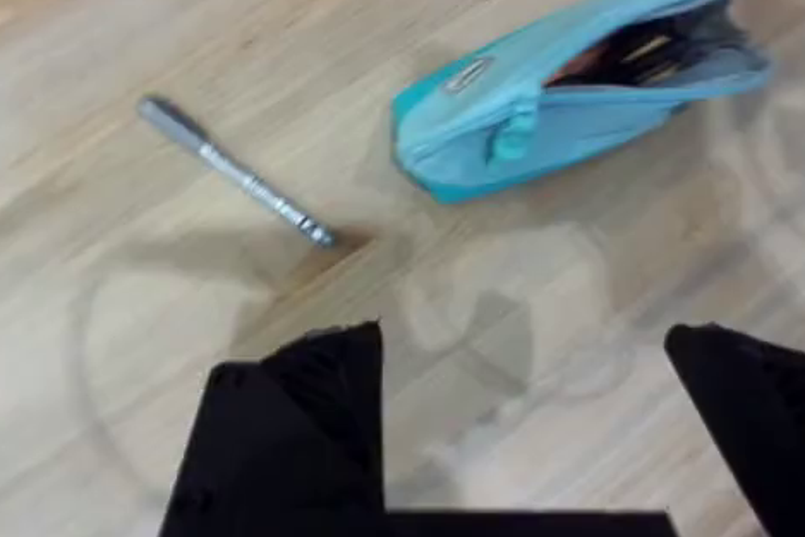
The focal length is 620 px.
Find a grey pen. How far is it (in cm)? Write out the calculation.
Location: (158, 112)
Opposite edges: (143, 98), (328, 246)
Size in pixels = √((328 - 143)² + (246 - 98)²) = 237 px
True size ≈ 14.0 cm
Depth = focal length · true size / size in pixels = 620 · 14.0 / 237 = 36.6 cm
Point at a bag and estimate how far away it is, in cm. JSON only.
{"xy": [548, 74], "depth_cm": 32.1}
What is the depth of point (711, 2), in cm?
39.5
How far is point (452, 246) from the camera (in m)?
0.41
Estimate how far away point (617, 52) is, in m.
0.40
